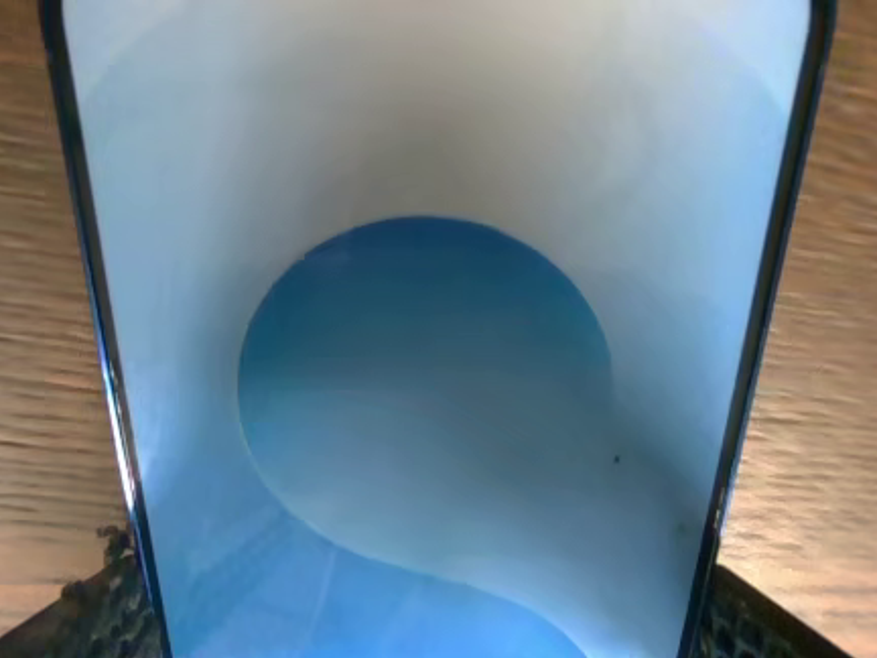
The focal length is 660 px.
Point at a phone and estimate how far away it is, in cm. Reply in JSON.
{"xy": [437, 204], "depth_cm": 7.3}
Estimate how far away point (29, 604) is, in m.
0.102
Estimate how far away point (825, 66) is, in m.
0.084
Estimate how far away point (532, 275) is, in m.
0.075
